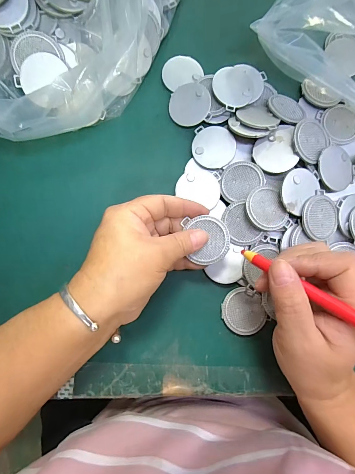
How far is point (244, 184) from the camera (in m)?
0.263
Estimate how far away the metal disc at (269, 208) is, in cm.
25.1
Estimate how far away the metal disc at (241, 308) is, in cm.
26.0
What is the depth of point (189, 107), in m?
0.274
